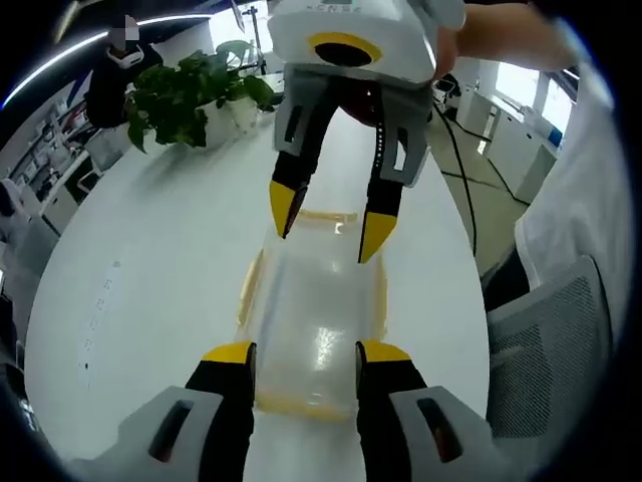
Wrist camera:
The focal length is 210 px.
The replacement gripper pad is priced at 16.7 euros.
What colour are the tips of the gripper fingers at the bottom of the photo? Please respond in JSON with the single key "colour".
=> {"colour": "yellow"}
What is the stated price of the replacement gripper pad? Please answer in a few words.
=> 16.7 euros
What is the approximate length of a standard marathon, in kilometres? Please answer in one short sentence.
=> A standard marathon is approximately 42.2 kilometres long.
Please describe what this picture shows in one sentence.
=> The picture shows a gripper above a white table bearing a clear rectangular object, with another gripper held by a hand opposite and leafy greenery in the background of a bright indoor workspace.
does the spot at column 186, row 90 sit closer to the lens than the white table at column 150, row 281 does
Reply YES or NO.
=> NO
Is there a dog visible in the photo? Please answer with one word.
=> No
